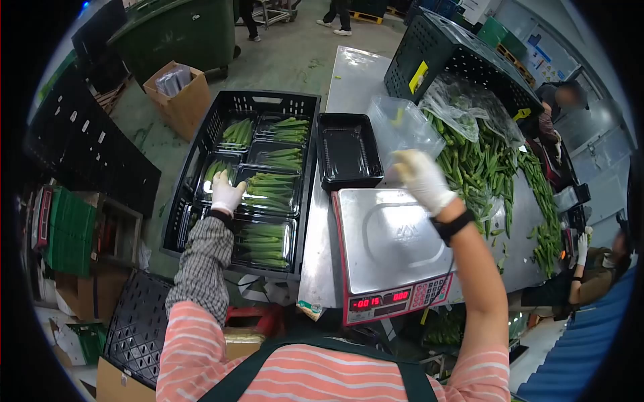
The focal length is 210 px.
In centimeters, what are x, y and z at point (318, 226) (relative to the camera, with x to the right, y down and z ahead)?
(-2.7, 6.0, 51.3)

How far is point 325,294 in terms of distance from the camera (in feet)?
1.508

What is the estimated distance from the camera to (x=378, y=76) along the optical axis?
759 millimetres

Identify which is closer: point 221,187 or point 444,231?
point 444,231

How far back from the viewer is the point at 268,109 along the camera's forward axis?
0.696 metres

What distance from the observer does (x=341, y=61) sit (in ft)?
2.523

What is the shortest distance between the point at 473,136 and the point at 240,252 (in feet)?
2.531

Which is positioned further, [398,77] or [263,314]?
[263,314]

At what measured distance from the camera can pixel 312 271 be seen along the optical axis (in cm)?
47.4

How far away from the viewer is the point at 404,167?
33.0cm

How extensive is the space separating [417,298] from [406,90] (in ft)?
2.123

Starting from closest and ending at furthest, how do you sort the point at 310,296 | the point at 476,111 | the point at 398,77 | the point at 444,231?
the point at 444,231 → the point at 310,296 → the point at 476,111 → the point at 398,77

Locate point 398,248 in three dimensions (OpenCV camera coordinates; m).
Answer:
(0.148, 0.099, 0.417)

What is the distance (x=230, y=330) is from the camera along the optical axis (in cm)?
67.6

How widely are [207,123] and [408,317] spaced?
4.990 feet

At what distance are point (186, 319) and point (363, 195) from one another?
406 mm

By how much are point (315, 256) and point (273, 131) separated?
0.488 meters

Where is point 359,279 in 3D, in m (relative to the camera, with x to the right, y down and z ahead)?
(0.058, 0.152, 0.383)

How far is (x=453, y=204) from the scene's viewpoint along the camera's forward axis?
0.275m

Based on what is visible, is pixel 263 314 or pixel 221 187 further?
pixel 263 314

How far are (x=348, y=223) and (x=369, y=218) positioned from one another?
0.047 meters

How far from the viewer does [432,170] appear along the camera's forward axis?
0.308 m

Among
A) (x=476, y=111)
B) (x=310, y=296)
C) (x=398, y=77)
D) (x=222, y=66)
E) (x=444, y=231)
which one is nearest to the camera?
(x=444, y=231)
